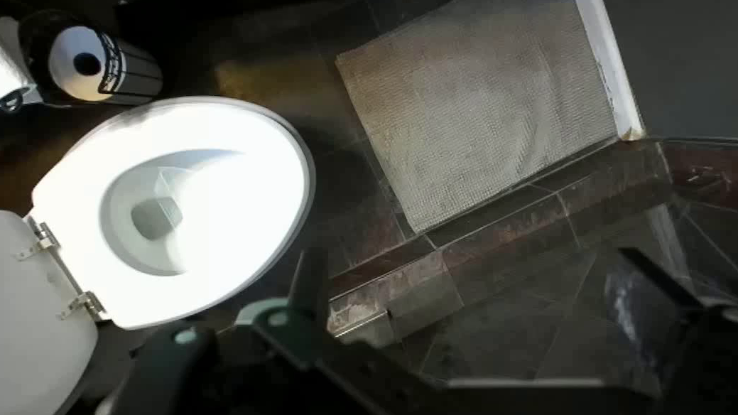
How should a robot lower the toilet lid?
Slowly, by its edge, without slamming it.
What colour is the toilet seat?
The toilet seat is white.
Out of the tiled curb seen at column 503, row 224 and the spot at pixel column 145, row 395, which is closer in?
The spot at pixel column 145, row 395.
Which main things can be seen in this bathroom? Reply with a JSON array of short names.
["toilet", "floor mat", "tiled curb", "toilet paper roll", "tiled floor"]
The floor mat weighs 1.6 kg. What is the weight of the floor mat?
1.6 kg
